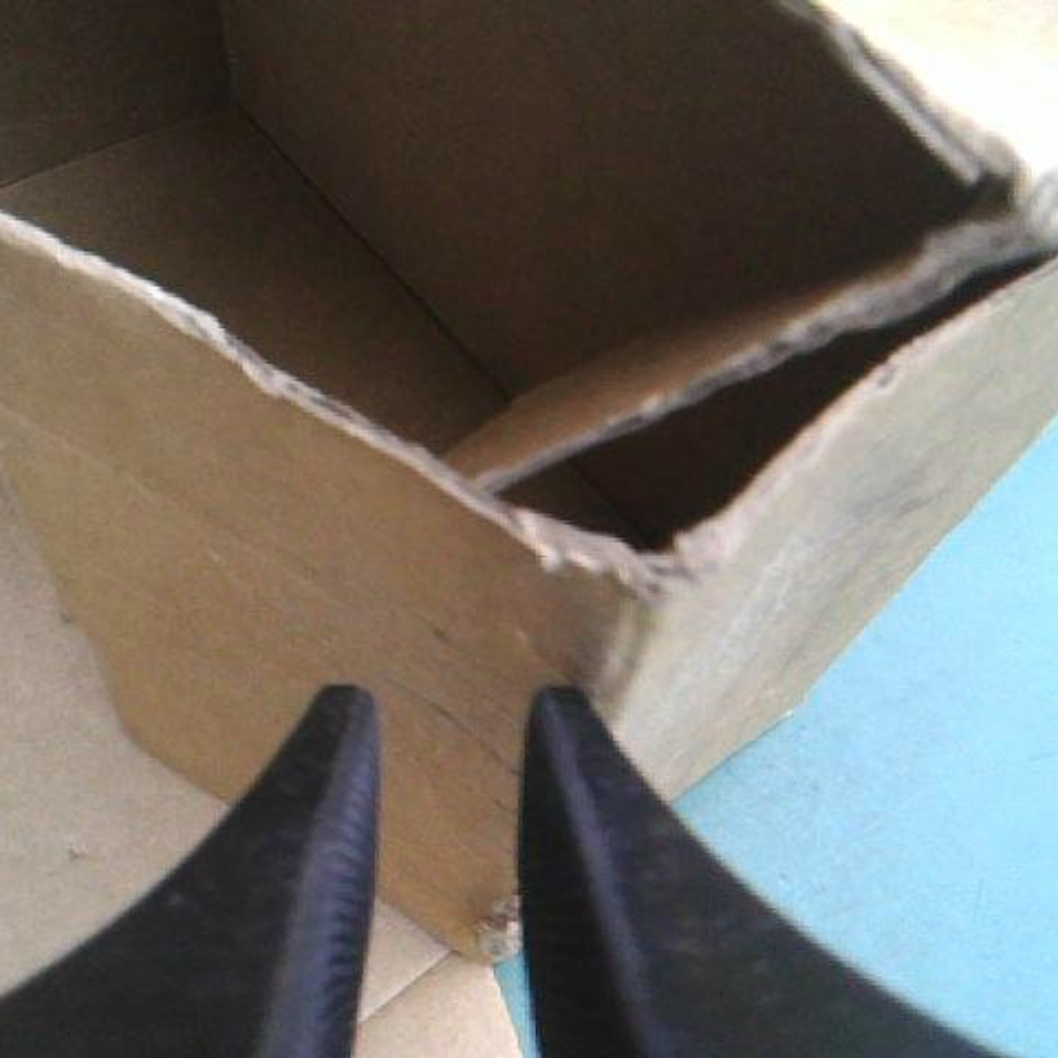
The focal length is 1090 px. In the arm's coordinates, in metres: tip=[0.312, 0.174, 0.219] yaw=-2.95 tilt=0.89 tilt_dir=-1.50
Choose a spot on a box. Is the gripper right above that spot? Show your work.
Box: pixel (448, 353)
Spot straight below the gripper: (342, 933)
Gap right in the image ≈ 0.022 m
Gap up in the image ≈ 0.162 m
Image right, in the arm's axes = (cos(yaw), sin(yaw)) = (cos(-2.95), sin(-2.95)) = (-0.982, -0.190)
Image up, in the arm's axes = (-sin(yaw), cos(yaw)) = (0.190, -0.982)
Move = gap right × image right + gap up × image up = 0.022 × (-0.982, -0.190) + 0.162 × (0.190, -0.982) = (0.009, -0.163) m
Goal = tip + move = (0.312, 0.174) + (0.009, -0.163) = (0.321, 0.011) m
Distance to move = √(0.009² + (-0.163)²) = 0.163 m
Lined up (within 0.02 m)? 0.163 ≥ 0.02, so no
